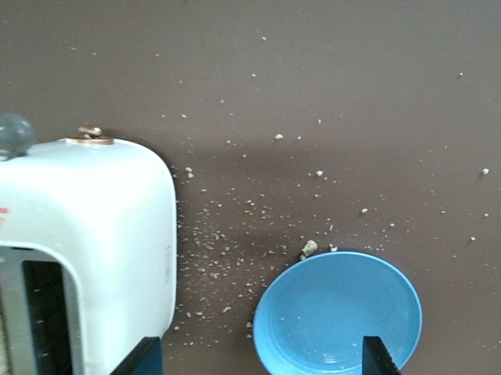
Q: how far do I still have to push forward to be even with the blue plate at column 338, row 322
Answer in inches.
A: 9.6 inches.
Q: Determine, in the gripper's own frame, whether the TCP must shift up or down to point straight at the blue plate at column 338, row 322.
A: Down.
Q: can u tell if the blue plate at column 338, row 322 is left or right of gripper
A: Right.
